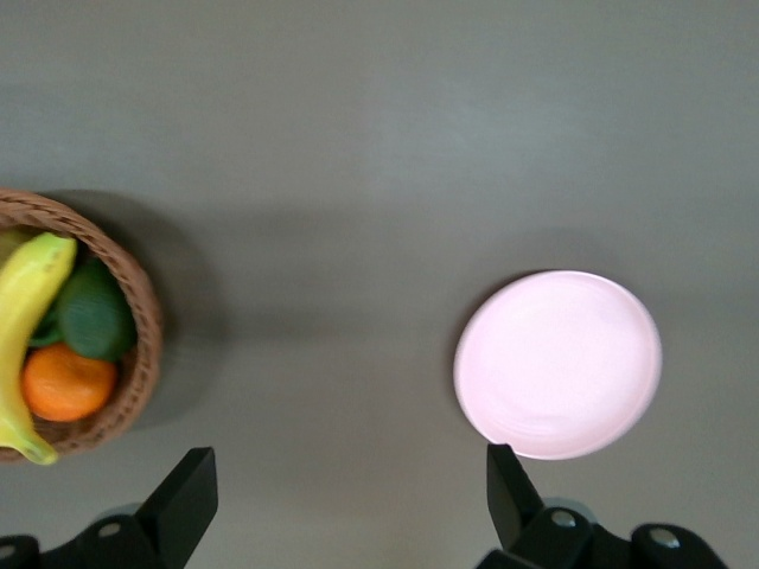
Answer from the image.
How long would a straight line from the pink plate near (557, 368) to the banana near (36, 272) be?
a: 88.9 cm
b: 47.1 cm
b
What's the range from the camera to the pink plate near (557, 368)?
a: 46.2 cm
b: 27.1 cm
a
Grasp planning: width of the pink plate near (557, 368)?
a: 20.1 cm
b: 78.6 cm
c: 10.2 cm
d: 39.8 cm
a
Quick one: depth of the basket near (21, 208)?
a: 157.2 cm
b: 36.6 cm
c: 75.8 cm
b
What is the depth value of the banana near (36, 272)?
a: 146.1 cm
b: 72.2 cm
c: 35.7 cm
c
